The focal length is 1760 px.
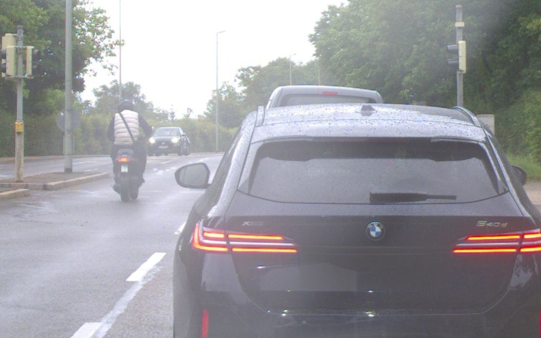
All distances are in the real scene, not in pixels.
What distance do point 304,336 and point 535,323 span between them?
994mm

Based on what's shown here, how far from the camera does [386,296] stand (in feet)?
24.8

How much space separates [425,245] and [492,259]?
0.30 m

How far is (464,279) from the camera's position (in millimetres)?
7570

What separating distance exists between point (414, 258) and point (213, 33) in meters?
1.30

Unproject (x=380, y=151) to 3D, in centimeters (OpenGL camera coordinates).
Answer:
(48, 8, -771)

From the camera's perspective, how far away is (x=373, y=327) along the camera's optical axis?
24.8 feet

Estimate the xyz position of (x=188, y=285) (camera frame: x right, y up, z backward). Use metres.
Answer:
(-0.35, -0.50, -7.60)

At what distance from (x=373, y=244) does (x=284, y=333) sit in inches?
21.1

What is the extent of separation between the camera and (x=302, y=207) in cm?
763

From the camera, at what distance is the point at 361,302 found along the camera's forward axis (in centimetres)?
755

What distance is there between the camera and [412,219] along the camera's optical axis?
7557 millimetres

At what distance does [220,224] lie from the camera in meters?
7.58

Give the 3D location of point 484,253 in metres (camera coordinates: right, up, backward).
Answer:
(0.91, -0.36, -7.50)

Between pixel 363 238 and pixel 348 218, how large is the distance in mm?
109

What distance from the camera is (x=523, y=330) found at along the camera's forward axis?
295 inches

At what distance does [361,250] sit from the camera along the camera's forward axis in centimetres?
754

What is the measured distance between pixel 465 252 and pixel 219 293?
3.49 feet
